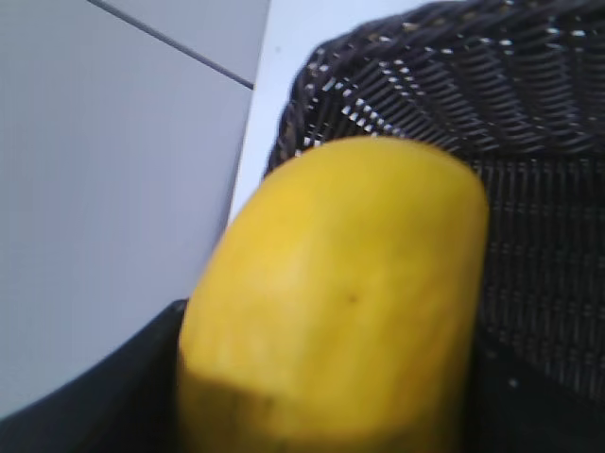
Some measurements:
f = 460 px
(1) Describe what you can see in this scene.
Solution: A smooth, rounded yellow object fills the middle of the view, close to the camera and out of focus, with dark gripper parts beside it at the bottom. Behind it on the right is a dark woven basket on a pale surface. The left side is a plain grey area.
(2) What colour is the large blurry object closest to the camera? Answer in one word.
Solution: Yellow
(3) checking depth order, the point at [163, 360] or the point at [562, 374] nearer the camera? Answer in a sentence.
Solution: That's the point at [163, 360].
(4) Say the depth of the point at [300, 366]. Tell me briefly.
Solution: Close to 76 millimeters.
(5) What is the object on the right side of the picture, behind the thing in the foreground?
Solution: It is a dark woven basket.
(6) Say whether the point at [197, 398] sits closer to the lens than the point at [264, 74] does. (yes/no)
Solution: Yes
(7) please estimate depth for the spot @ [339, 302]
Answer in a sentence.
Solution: The camera is 78 millimeters from the spot @ [339, 302].
